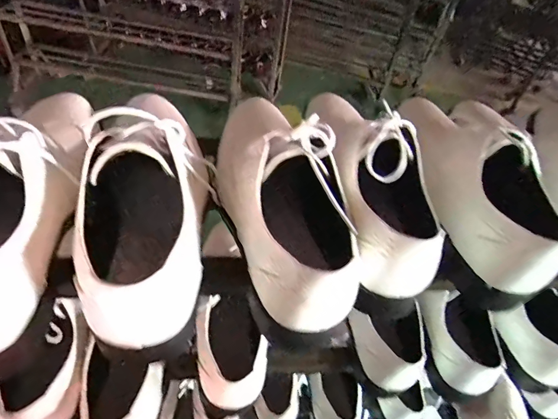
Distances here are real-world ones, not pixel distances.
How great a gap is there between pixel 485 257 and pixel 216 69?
260.0 centimetres

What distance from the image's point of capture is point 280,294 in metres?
0.261

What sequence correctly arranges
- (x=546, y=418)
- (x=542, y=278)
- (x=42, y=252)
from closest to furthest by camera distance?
(x=42, y=252), (x=542, y=278), (x=546, y=418)

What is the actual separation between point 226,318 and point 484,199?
294mm

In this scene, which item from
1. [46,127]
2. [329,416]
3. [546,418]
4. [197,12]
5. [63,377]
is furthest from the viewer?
[197,12]

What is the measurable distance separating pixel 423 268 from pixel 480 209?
84 millimetres

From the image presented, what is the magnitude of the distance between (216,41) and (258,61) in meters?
0.298

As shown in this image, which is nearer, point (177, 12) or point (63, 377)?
point (63, 377)

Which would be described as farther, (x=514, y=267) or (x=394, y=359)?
(x=394, y=359)

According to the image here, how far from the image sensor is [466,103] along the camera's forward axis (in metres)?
0.515

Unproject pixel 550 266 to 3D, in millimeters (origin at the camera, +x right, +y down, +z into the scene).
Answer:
(212, 45, 294)

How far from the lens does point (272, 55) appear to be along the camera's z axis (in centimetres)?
259.4

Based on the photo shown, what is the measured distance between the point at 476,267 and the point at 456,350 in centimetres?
19.5

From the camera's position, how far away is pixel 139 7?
2.524 metres

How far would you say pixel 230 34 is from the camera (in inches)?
92.73

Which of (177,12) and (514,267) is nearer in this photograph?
(514,267)

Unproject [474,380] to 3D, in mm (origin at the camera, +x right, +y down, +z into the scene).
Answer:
(243, 213, 470)

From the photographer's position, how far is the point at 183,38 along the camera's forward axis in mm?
2576

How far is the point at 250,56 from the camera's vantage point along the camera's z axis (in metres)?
2.517

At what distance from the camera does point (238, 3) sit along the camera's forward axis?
6.970 feet

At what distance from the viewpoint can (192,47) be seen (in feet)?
8.567

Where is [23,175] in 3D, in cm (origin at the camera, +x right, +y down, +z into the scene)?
(-16.7, -2.2, 25.8)
